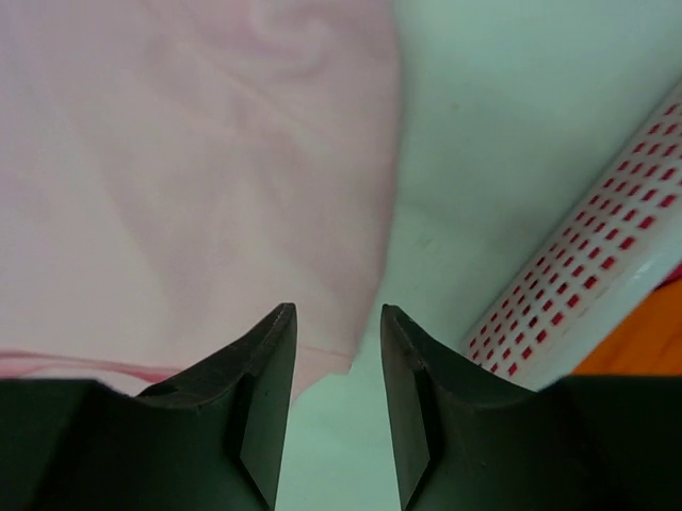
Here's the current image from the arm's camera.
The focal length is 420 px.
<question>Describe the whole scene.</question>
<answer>Two black gripper fingers reach in from the bottom of the photo over a pale, slightly greenish surface. A light pink cloth covers much of the left side, and at the right is part of a white object with rows of holes that show red, with something orange beside it. The picture is somewhat blurry.</answer>
<question>Point <452, 280> and the point located at <192, 159>: distance?</question>
<answer>6.5 inches</answer>
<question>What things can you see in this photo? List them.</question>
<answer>A pale pink cloth, part of a white basket-like object with rows of holes, something orange, a pale surface, and two black gripper fingers.</answer>
<question>Estimate, in the real 3D scene, the distance from point <308, 28> to point <506, 202>.</question>
<answer>5.6 inches</answer>
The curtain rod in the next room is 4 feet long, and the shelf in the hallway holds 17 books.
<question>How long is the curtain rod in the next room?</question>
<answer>4 feet</answer>
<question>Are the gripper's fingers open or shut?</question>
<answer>Open, with a gap between them.</answer>
